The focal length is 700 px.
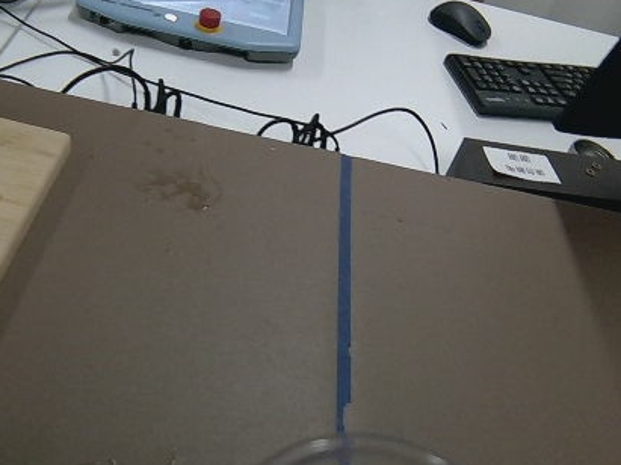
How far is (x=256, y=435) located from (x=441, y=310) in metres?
0.186

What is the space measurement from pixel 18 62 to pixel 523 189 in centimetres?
58.5

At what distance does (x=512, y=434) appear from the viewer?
1.540ft

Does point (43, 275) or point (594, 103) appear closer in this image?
point (43, 275)

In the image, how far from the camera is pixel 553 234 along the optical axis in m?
0.638

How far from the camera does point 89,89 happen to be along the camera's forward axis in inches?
31.15

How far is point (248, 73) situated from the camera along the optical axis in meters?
0.896

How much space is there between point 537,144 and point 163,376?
0.678 meters

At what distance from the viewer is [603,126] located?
0.709 metres

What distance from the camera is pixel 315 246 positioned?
550mm

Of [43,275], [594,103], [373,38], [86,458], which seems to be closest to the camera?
[86,458]

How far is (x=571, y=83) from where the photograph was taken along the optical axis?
1062 millimetres

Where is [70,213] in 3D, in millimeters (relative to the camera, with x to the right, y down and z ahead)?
(-177, -14, 510)

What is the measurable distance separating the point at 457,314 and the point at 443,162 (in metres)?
0.364

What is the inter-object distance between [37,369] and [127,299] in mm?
77

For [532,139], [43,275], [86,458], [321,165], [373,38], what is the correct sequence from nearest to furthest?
[86,458]
[43,275]
[321,165]
[532,139]
[373,38]

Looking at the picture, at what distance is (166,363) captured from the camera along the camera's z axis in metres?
0.440

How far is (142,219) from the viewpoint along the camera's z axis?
1.721 feet

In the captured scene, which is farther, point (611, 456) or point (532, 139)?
point (532, 139)

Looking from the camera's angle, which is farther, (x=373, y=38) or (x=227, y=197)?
(x=373, y=38)

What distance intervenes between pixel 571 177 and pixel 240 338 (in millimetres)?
474

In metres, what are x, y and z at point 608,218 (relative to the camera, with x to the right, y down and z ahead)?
(0.285, -0.014, 0.679)

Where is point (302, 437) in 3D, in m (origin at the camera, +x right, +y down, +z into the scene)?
(-0.005, 0.124, 0.427)
